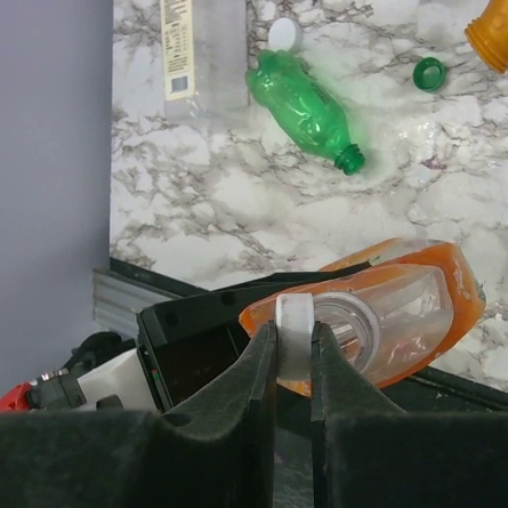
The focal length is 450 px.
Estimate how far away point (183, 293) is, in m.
0.67
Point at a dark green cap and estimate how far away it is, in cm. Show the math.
Position in the image: (429, 73)
Edge pixels: (414, 67), (444, 82)
Apparent size = √((444 - 414)² + (82 - 67)²) = 34 px
Physical size ≈ 3.3 cm
Depth = focal length · physical size / apparent size = 450 · 3.3 / 34 = 43.7 cm
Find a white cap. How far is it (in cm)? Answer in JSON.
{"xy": [295, 325], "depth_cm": 14.7}
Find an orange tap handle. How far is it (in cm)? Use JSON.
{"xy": [506, 29], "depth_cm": 13.6}
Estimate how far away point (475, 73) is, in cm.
41.6
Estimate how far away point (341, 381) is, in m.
0.09
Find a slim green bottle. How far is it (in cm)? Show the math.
Position in the image: (304, 109)
Edge pixels: (258, 58), (359, 169)
Apparent size = √((359 - 258)² + (169 - 58)²) = 150 px
Physical size ≈ 16.1 cm
Depth = focal length · physical size / apparent size = 450 · 16.1 / 150 = 48.3 cm
